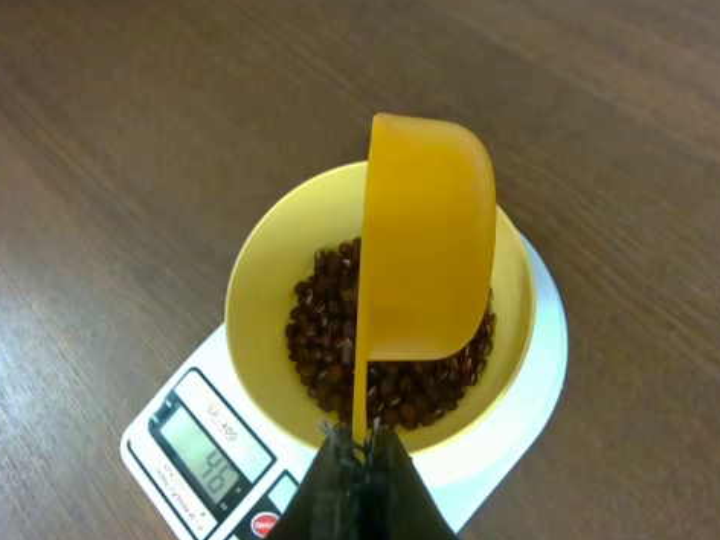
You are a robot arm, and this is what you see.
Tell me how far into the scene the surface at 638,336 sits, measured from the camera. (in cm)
24.7cm
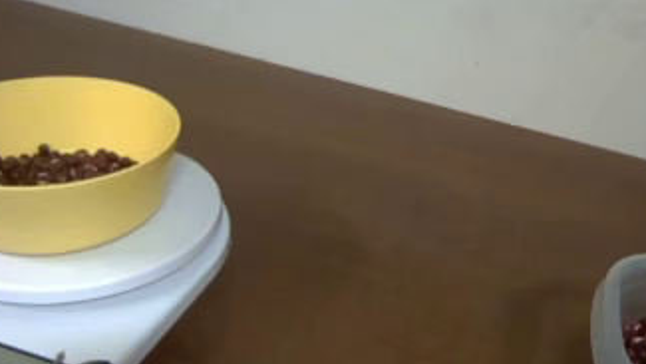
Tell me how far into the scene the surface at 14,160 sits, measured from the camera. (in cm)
38.5cm
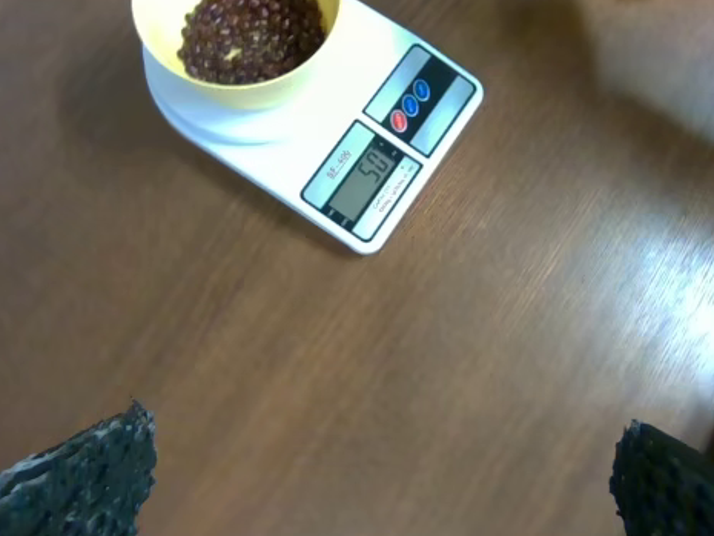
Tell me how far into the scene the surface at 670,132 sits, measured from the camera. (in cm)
35.9cm
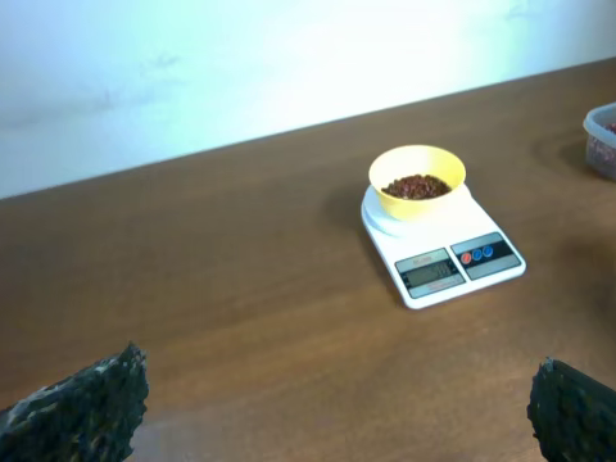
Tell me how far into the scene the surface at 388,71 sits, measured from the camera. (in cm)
78.6cm
